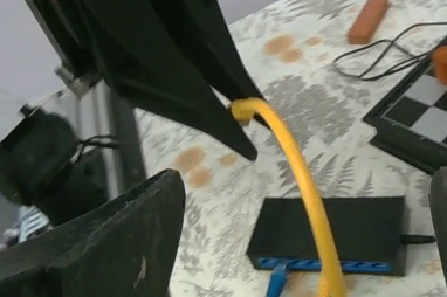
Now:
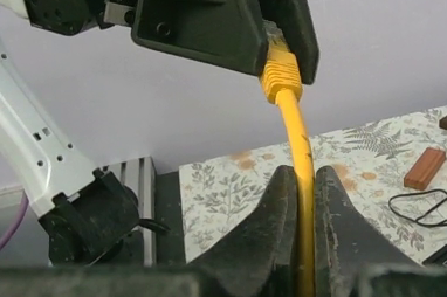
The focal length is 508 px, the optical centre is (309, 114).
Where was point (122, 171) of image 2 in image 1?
[76, 92]
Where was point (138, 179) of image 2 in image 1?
[92, 97]
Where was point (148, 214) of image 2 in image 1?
[105, 130]
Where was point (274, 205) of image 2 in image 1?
on the gripper
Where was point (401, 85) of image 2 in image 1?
out of view
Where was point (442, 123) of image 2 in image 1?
out of view
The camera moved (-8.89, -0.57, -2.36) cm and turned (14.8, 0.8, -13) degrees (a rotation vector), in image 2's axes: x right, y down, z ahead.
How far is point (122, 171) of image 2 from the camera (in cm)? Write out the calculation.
Same point in image 1: (76, 92)
Lens distortion: small
With the camera's turn undone = (76, 92) rotated by (-14.8, -0.8, 13) degrees = (61, 170)
Shift in x = 61 − 122 = -61 px
Pixels from centre = 61 − 309 = -248 px
Depth = (focal length × move right − pixels from centre × move ahead) ÷ shift = (508 × (-8.89) − (-248) × (-2.36)) ÷ (-61) = (-4516.12 − 585.28) ÷ (-61) = -5101.4 ÷ (-61) = 83.6 cm
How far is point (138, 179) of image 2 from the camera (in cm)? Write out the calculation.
Same point in image 1: (92, 97)
Lens distortion: small
With the camera's turn undone = (92, 97) rotated by (-14.8, -0.8, 13) degrees = (75, 178)
Shift in x = 75 − 138 = -63 px
Pixels from centre = 75 − 309 = -234 px
Depth = (focal length × move right − pixels from centre × move ahead) ÷ shift = (508 × (-8.89) − (-234) × (-2.36)) ÷ (-63) = (-4516.12 − 552.24) ÷ (-63) = -5068.36 ÷ (-63) = 80.5 cm
